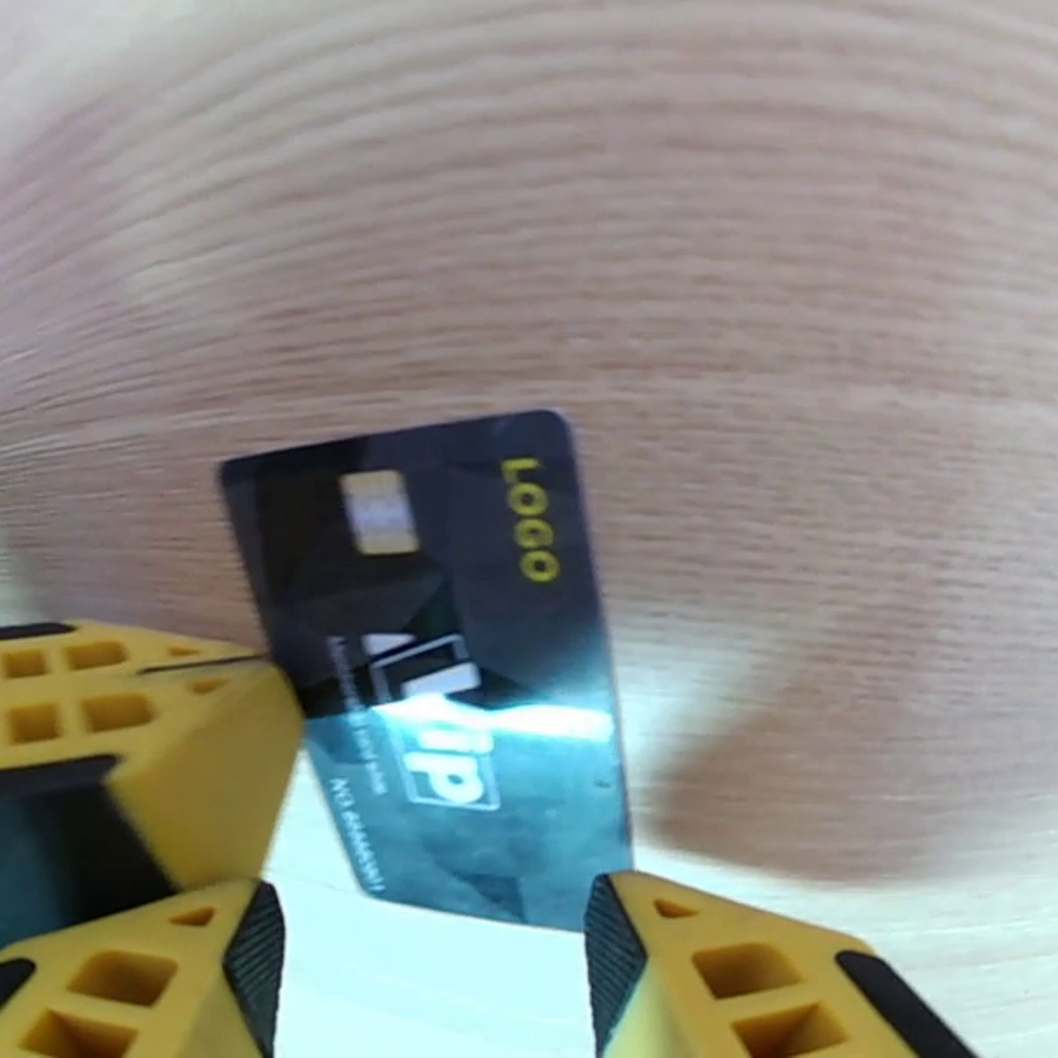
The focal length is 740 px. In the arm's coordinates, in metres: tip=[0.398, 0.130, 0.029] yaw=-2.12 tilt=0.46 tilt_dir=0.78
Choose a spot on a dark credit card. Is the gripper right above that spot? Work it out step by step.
Dark credit card: pixel (421, 559)
Where the gripper would land: (498, 824)
Offset right in the image: about -0.012 m
Offset up in the image: about 0.042 m
Image right, in the arm's axes = (cos(yaw), sin(yaw)) = (cos(-2.12), sin(-2.12)) = (-0.522, -0.853)
Image up, in the arm's axes = (-sin(yaw), cos(yaw)) = (0.853, -0.522)
Move = offset right * image right + offset up * image up = -0.012 * (-0.522, -0.853) + 0.042 * (0.853, -0.522) = (0.042, -0.012) m
Target = tip + move = (0.398, 0.130) + (0.042, -0.012) = (0.440, 0.118) m
Length of the move = sqrt(0.042^2 + (-0.012)^2) = 0.044 m
Lined up (within 0.02 m)? 0.044 >= 0.02, so no
